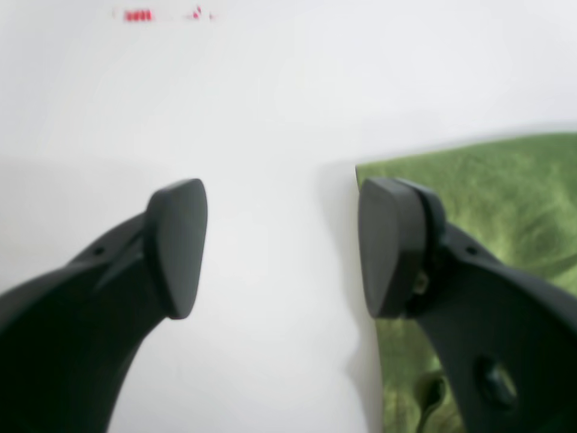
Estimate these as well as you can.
Which of these two is further from the camera: the point at [103, 69], the point at [381, 336]?
the point at [103, 69]

At what distance from the camera does the point at [157, 346] appear?
244 mm

In three-dimensional space, how far apart are the point at [314, 328] and the point at [296, 91]?
160 mm

Is the camera more than 350 mm away from the point at [271, 210]? True or false?
false

What distance separates the point at [314, 328] from the camera?
221 mm

What's the depth to the point at [63, 410]?
61 mm

Estimate depth: the point at [296, 91].
218 mm

